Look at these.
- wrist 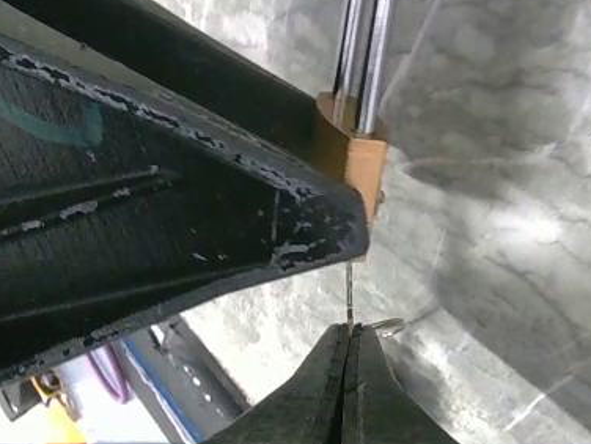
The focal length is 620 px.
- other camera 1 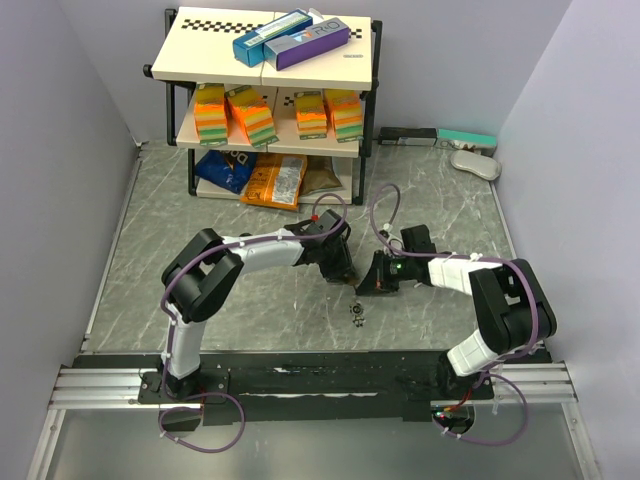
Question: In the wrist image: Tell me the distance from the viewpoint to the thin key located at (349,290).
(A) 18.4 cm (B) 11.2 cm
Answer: (A) 18.4 cm

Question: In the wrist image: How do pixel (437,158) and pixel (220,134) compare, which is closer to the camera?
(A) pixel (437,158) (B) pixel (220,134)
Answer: (B) pixel (220,134)

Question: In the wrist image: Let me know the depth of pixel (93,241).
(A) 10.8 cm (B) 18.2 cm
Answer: (A) 10.8 cm

